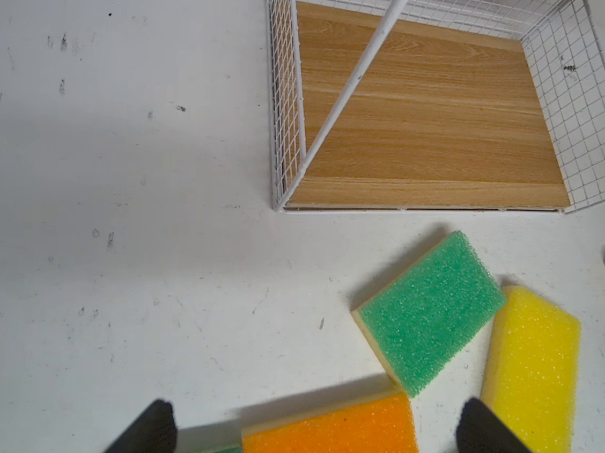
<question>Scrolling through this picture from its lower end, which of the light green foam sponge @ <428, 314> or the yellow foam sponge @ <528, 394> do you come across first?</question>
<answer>the yellow foam sponge</answer>
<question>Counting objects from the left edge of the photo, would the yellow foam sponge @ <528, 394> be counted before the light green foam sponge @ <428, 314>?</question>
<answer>no</answer>
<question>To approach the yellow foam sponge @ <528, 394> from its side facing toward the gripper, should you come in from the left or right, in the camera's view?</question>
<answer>left</answer>
